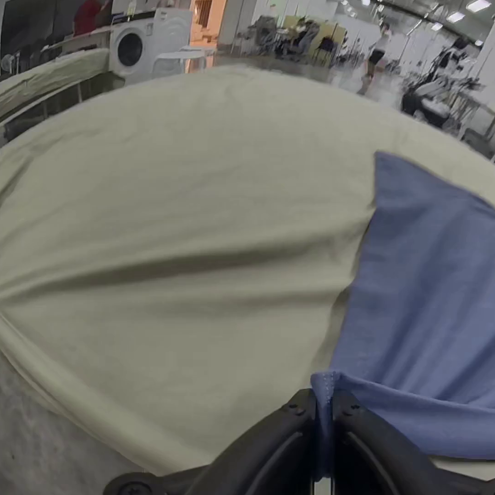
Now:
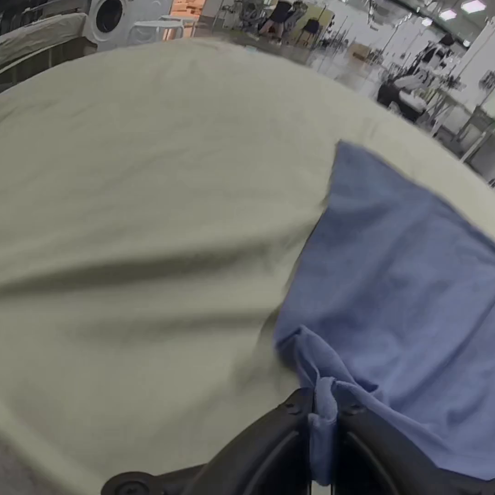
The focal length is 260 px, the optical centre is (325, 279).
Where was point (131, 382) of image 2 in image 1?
[215, 355]
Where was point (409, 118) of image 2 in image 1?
[435, 125]
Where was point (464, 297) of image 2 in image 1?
out of view
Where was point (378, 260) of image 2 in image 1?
[426, 250]
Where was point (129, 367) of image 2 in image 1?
[213, 342]
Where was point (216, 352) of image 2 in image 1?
[293, 327]
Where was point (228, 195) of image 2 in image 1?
[288, 200]
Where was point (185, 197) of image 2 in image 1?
[251, 203]
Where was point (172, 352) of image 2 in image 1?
[253, 328]
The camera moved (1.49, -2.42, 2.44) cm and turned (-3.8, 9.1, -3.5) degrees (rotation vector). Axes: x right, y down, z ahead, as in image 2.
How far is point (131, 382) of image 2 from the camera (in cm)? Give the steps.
In image 1: (215, 355)
Lens distortion: too large to triangulate
Depth by eye ≈ 10.8 cm
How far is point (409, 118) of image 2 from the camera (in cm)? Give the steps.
In image 1: (435, 125)
Lens distortion: too large to triangulate
Depth by eye ≈ 327.2 cm
